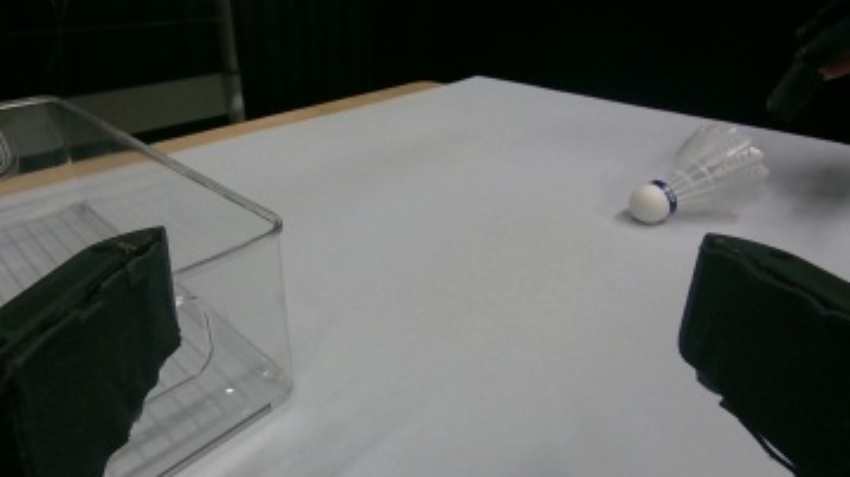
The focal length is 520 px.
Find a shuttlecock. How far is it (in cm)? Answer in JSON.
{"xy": [696, 174], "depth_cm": 34.7}
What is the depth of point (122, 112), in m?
1.48
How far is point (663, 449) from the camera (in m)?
0.19
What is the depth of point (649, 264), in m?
0.31
